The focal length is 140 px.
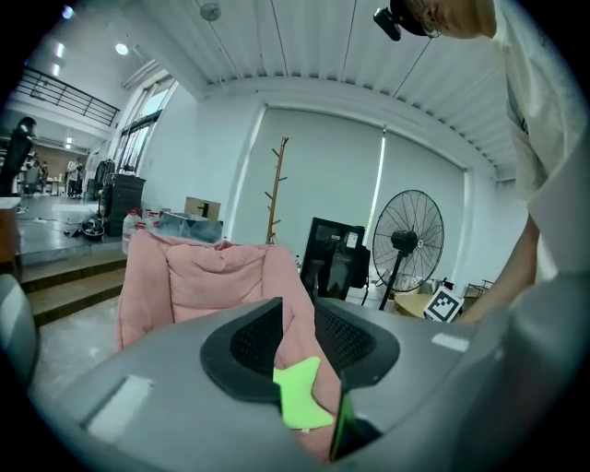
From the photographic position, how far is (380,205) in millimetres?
1605

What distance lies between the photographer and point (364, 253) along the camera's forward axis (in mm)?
1518

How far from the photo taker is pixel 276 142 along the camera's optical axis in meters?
1.630

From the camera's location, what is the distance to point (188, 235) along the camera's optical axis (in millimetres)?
1048

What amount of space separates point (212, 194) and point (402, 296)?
253.4 centimetres

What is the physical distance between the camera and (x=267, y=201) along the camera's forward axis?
168.7cm

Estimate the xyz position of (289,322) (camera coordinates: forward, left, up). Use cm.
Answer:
(47.9, 3.2, -34.6)

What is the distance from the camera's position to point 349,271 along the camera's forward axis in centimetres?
95.3

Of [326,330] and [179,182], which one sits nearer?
[326,330]

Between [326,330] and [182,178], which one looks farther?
[182,178]

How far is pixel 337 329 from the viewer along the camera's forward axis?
0.265 feet

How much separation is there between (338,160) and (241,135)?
50.17 inches

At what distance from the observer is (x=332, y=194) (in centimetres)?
162.8

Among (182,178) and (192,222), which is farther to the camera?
(182,178)

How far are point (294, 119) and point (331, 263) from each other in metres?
1.897

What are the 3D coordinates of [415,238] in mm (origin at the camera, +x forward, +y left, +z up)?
(873, -900, -45)

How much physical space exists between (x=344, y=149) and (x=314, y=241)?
136.4 cm

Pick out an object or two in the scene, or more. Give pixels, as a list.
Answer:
- star [300, 396]
